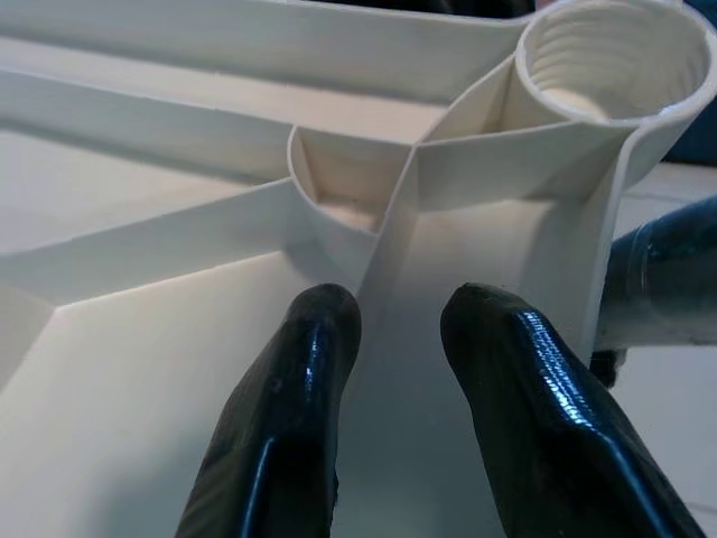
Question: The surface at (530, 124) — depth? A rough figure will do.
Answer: The camera depth at the surface at (530, 124) is 13 cm.

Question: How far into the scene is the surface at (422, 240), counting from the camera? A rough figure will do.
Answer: In camera coordinates, the surface at (422, 240) has a depth of 14 cm.

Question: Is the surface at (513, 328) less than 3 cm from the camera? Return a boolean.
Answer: False

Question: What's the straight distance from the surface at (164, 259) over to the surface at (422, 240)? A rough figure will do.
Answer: The distance of the surface at (164, 259) from the surface at (422, 240) is about 8 cm.

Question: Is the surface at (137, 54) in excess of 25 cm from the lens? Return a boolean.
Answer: False

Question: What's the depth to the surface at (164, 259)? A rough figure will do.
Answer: From the look of it, the surface at (164, 259) is 15 cm from the camera.

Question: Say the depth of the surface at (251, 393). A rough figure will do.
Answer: The z-distance from the camera to the surface at (251, 393) is 7 cm.

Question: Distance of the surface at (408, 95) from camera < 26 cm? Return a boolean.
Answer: True

